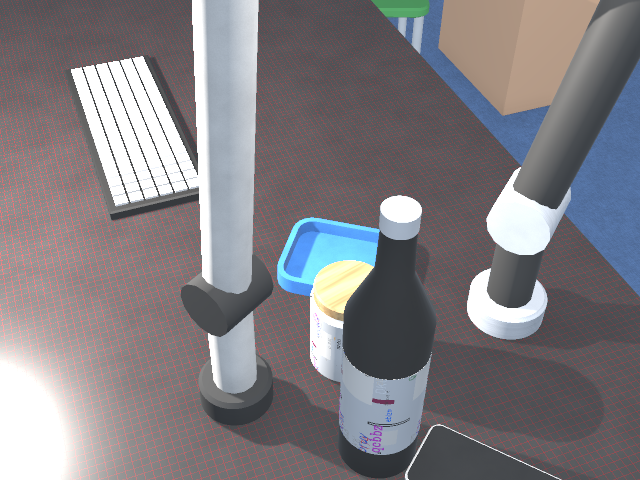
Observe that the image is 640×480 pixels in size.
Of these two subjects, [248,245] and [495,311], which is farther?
[495,311]

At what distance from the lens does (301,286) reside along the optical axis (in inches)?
37.02

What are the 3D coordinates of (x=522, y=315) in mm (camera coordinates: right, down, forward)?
(216, 80, 884)

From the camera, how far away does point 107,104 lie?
120.1 centimetres

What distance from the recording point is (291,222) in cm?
104.0

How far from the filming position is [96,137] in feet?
3.741

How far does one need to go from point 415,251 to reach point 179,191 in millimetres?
511

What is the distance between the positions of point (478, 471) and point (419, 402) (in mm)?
111

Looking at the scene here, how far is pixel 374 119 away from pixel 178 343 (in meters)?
0.483

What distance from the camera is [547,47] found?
8.739 ft

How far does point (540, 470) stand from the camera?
777 mm

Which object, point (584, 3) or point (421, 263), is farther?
point (584, 3)

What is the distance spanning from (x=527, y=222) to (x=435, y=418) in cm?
21.5

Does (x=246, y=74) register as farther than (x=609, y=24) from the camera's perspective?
No

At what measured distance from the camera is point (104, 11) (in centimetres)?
143.6

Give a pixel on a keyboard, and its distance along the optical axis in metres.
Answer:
(133, 137), 1.140 metres

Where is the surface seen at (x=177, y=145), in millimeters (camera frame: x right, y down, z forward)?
(-194, -129, 1129)

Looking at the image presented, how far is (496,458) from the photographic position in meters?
0.786
